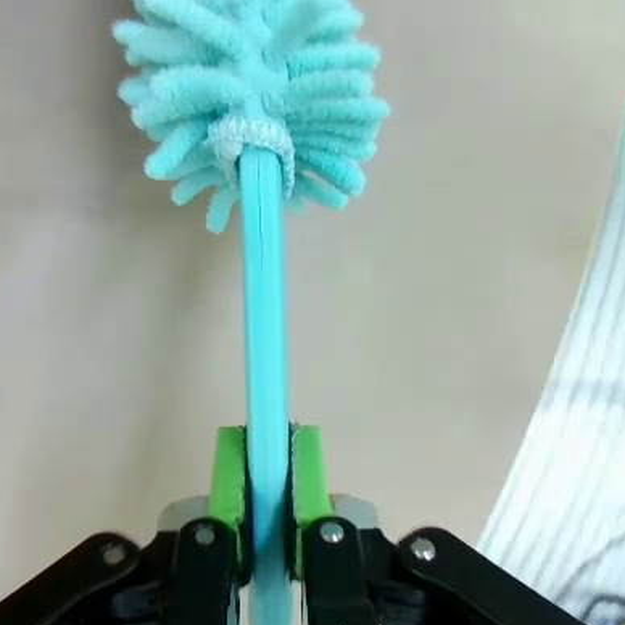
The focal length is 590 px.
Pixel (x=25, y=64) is 0 centimeters above the floor.
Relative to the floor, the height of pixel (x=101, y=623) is 18 centimeters.
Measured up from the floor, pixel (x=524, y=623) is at 22 centimeters.
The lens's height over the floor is 28 centimeters.
